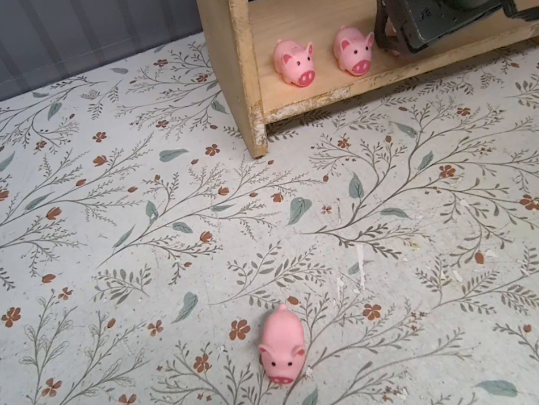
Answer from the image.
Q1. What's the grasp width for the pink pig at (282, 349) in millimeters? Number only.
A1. 31

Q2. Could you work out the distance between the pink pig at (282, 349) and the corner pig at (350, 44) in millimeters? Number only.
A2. 258

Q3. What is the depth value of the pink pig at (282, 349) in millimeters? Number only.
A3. 264

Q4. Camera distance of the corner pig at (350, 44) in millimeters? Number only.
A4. 349

